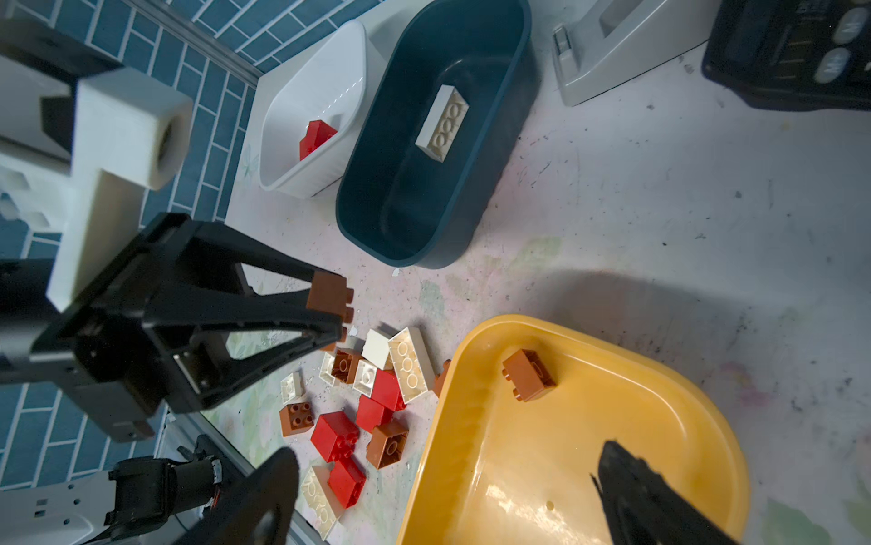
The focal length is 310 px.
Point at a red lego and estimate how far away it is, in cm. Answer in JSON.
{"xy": [337, 434], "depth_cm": 33.4}
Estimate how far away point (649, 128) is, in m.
0.240
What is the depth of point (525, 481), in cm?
24.3
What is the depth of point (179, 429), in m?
0.626
